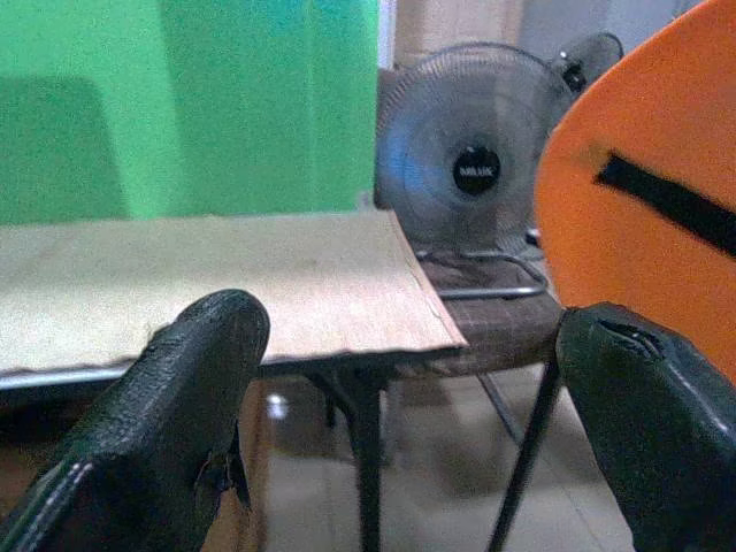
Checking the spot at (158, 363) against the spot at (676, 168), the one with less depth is the spot at (158, 363).
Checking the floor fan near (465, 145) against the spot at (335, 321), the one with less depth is the spot at (335, 321).
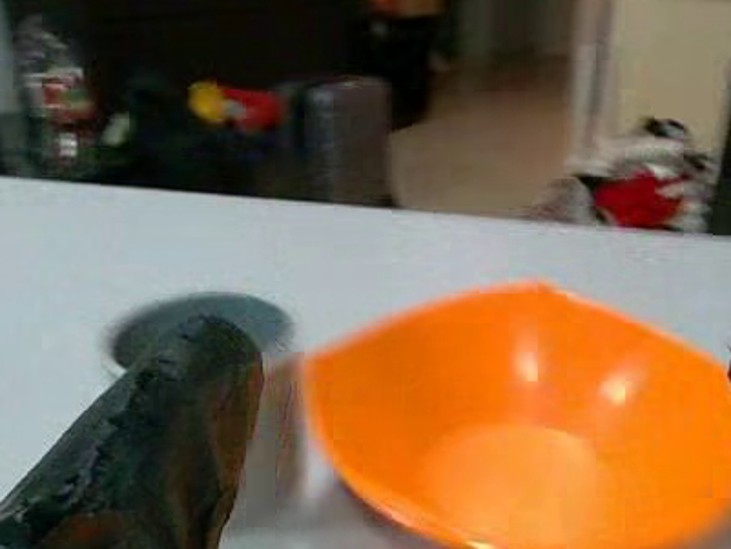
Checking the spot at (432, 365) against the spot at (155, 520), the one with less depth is the spot at (155, 520).
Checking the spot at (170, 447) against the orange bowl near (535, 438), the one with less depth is the spot at (170, 447).
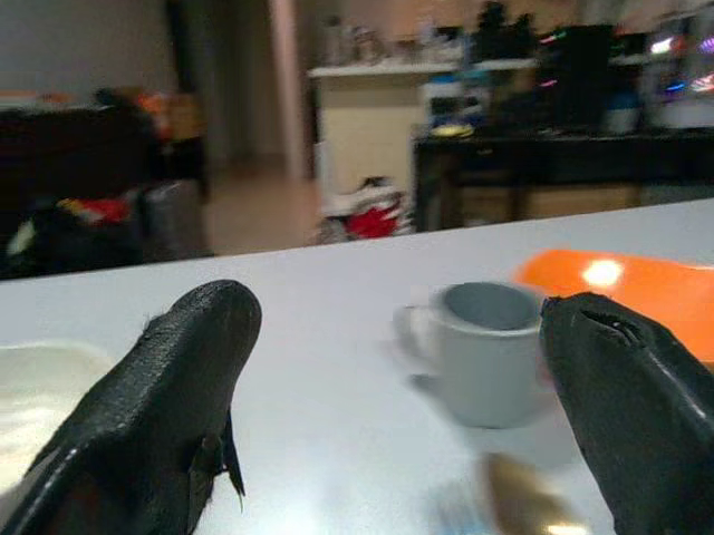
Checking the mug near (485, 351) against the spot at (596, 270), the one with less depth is the mug near (485, 351).
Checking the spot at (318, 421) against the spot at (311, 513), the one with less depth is the spot at (311, 513).
